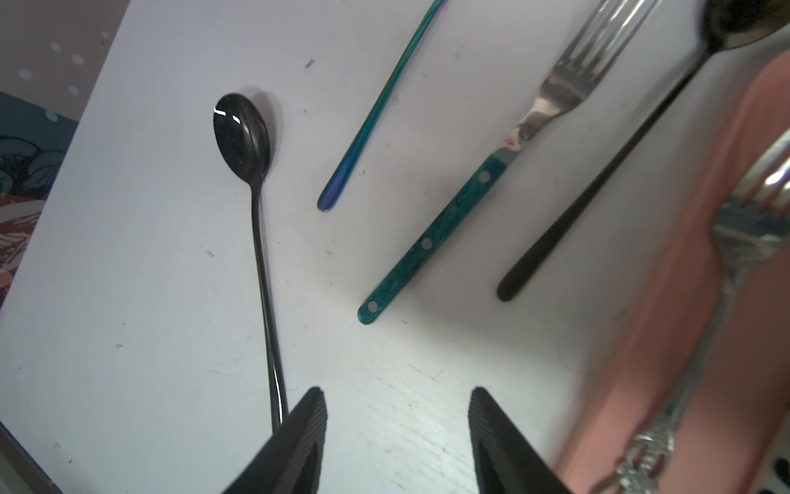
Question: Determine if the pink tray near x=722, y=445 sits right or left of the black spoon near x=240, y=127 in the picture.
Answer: right

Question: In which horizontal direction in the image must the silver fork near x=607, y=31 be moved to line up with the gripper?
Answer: left

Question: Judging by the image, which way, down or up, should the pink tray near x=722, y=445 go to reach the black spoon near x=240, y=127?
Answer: up

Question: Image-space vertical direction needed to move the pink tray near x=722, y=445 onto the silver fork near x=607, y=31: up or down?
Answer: up

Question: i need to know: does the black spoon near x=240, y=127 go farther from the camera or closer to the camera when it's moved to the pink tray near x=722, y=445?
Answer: closer

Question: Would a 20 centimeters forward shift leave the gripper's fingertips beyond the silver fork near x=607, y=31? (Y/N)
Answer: Y

